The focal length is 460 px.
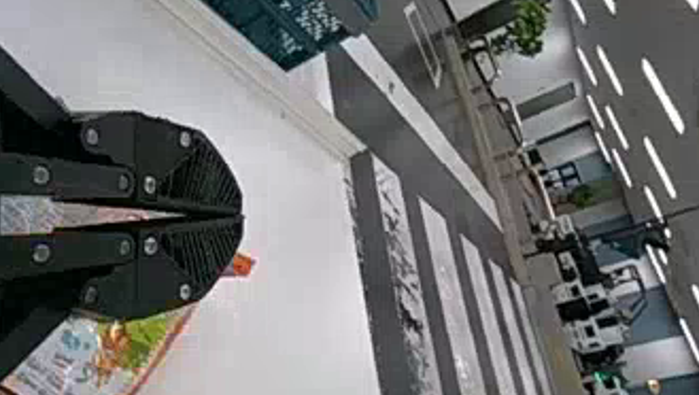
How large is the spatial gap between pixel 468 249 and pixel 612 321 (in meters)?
6.060

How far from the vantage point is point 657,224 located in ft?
18.169

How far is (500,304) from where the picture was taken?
4.768 m

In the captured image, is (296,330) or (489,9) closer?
(296,330)

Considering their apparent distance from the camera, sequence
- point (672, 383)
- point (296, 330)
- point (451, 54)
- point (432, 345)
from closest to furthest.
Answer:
point (296, 330) < point (432, 345) < point (451, 54) < point (672, 383)

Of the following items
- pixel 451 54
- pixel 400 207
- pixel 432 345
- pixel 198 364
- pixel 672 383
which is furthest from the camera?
pixel 672 383

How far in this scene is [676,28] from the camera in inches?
191.15

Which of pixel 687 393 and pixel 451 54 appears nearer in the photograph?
pixel 451 54

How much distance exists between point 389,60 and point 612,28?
540.5 cm

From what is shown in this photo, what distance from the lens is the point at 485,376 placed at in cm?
344.7

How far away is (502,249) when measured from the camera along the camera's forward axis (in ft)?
19.856

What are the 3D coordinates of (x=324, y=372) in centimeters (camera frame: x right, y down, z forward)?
(-2.6, 18.6, 48.7)

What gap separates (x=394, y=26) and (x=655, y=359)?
40.551ft

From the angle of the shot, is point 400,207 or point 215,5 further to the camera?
point 400,207

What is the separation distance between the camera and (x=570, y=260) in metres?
8.460

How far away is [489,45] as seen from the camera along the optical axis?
8527 millimetres

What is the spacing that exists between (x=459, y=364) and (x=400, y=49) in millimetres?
3347

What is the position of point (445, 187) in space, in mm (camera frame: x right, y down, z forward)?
(941, -92, 4476)

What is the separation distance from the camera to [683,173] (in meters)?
6.630

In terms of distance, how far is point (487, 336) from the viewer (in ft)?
12.787

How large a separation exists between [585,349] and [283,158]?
9.115 metres

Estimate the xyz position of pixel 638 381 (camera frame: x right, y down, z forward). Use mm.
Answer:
(8011, 5105, 11973)

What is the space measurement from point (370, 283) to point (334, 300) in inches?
72.55
